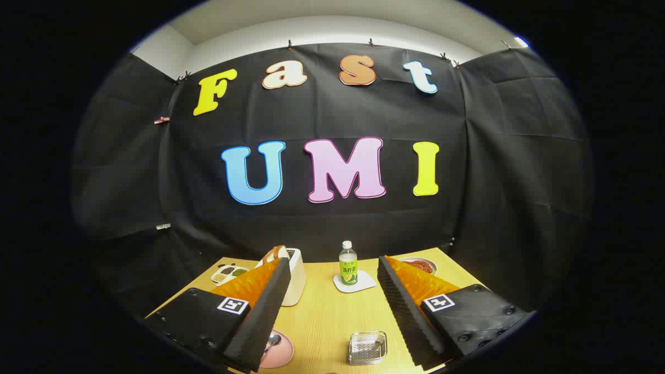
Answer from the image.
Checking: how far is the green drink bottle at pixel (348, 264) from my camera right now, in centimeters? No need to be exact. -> Around 53 centimetres.
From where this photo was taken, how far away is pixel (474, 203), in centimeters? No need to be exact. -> Around 77 centimetres.
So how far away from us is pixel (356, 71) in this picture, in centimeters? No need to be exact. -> Around 73 centimetres.
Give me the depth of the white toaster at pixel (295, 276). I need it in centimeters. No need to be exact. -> Around 50 centimetres.
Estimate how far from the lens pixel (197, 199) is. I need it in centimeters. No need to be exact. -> Around 79 centimetres.
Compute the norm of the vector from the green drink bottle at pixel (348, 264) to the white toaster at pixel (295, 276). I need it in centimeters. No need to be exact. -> Around 18 centimetres.
